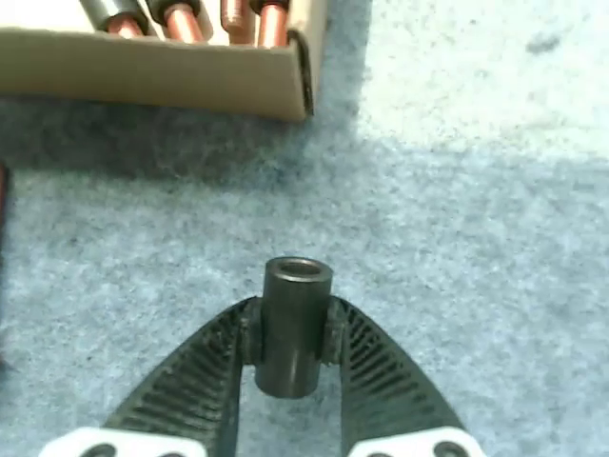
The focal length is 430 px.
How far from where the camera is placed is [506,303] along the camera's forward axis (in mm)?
142

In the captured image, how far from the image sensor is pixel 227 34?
15.3 cm

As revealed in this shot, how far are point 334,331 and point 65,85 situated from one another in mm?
120

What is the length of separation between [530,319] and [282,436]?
0.294 feet

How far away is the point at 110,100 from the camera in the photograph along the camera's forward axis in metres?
0.155

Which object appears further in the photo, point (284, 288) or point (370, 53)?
point (370, 53)

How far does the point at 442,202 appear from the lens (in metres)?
0.147

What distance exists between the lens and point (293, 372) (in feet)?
0.378

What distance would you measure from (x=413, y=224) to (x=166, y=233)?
0.085m

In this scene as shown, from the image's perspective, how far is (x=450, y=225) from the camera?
14.6 centimetres

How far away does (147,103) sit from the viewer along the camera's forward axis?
0.153m

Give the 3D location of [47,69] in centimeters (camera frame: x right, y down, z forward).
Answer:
(-8.2, -4.9, 13.1)

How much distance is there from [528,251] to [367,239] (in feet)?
0.175

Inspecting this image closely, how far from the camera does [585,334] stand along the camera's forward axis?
140 mm

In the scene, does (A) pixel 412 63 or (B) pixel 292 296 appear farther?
(A) pixel 412 63

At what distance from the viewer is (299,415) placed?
0.141m

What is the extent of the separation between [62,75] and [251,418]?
12.5 centimetres

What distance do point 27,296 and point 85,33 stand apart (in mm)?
93

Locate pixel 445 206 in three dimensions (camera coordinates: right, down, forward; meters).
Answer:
(0.044, -0.008, 0.147)

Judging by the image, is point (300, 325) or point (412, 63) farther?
point (412, 63)

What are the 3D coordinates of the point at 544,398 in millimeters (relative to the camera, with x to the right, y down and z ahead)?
(74, 55, 139)
